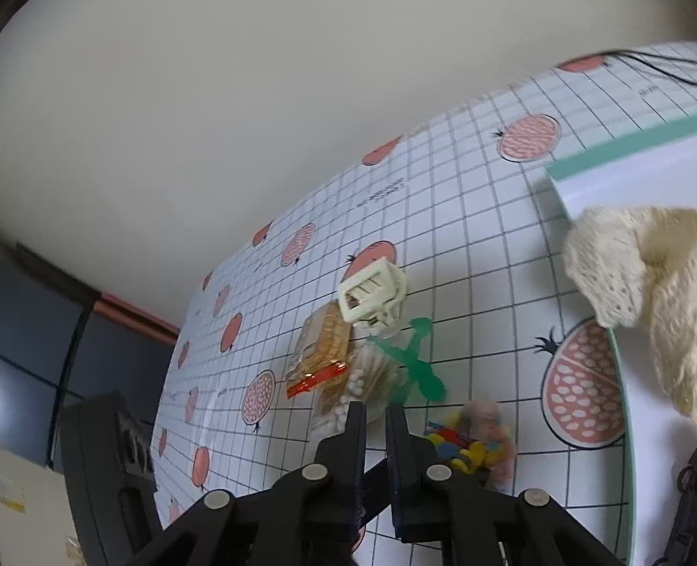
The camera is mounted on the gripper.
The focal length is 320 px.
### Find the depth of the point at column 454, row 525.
52 mm

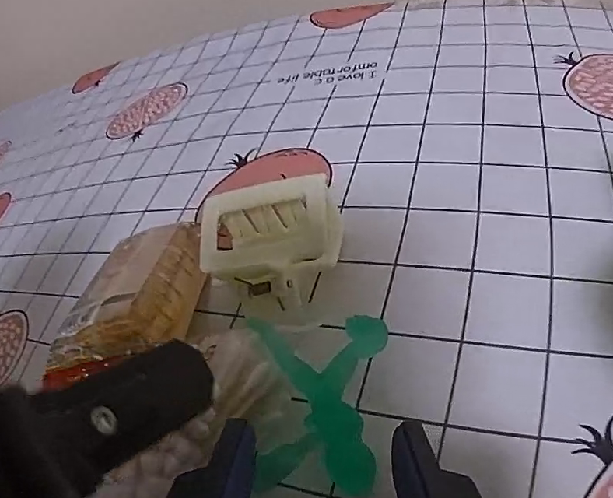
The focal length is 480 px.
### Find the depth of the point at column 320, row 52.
313 mm

